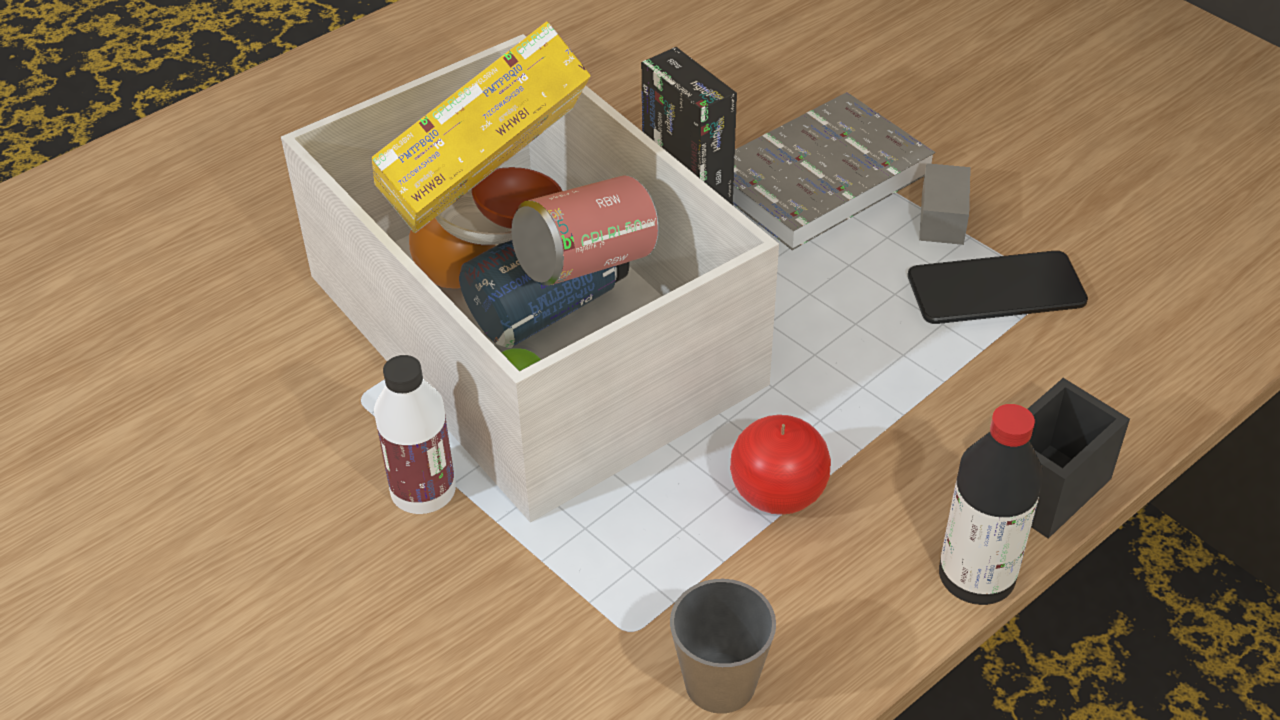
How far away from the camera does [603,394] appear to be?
1278mm

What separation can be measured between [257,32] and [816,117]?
73.10 inches

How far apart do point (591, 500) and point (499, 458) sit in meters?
0.088

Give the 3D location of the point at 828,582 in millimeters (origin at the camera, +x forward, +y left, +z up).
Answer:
(1276, -152, -179)

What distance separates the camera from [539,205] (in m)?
1.321

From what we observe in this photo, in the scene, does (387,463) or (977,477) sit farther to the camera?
(387,463)

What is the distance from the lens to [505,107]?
4.202 ft

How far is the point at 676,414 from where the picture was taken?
1.362 metres

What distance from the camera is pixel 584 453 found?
1.311 m

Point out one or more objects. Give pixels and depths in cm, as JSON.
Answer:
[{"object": "book", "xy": [824, 169], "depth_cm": 159.8}, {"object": "phone", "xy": [996, 287], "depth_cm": 150.0}]

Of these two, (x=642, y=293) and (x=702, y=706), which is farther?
(x=642, y=293)

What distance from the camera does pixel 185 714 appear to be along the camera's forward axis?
119.9cm

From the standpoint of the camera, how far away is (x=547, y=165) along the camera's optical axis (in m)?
1.586

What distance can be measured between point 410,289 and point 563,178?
0.311 m

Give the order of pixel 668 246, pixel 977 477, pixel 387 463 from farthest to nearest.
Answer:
pixel 668 246
pixel 387 463
pixel 977 477

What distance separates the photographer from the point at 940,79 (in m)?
1.745

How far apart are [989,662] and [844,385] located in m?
0.859

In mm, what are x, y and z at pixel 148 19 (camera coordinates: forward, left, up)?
(3234, 1004, 695)
